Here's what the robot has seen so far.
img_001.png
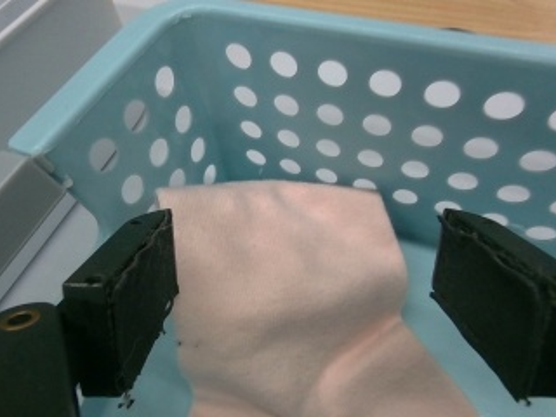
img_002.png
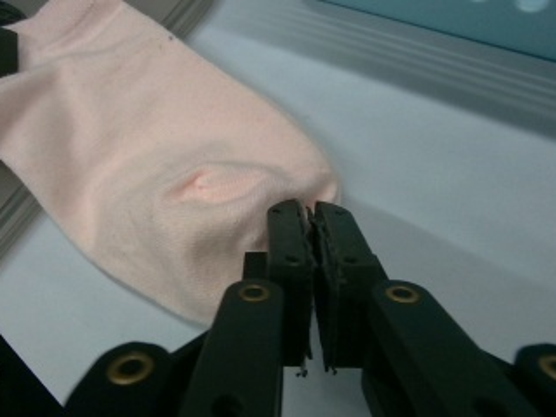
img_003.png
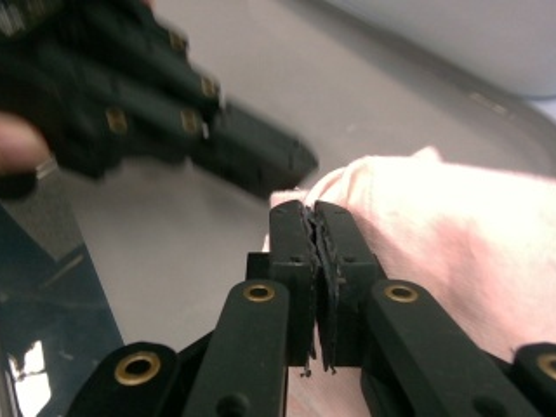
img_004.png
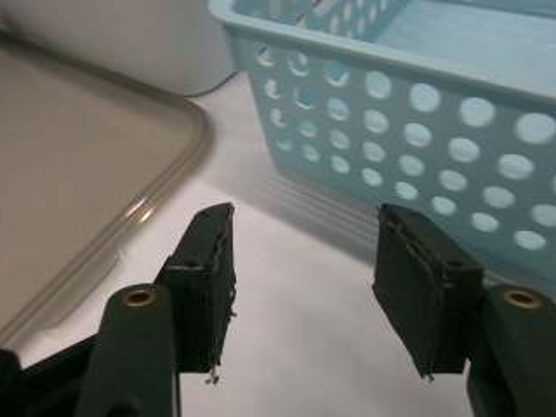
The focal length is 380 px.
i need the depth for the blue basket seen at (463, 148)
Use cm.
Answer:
Around 11.8 centimetres.
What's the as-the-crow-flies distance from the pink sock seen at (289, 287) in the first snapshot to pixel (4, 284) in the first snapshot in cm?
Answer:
Estimated: 11.8 centimetres.
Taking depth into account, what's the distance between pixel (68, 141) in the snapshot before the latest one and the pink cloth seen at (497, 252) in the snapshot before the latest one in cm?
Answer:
It's about 11.6 centimetres.
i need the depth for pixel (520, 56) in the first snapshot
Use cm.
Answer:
About 8.6 centimetres from the camera.
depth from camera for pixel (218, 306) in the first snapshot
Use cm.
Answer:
10.6 centimetres from the camera.
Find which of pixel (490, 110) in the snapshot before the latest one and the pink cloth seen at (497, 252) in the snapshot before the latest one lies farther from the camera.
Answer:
Pixel (490, 110) in the snapshot before the latest one lies farther out.
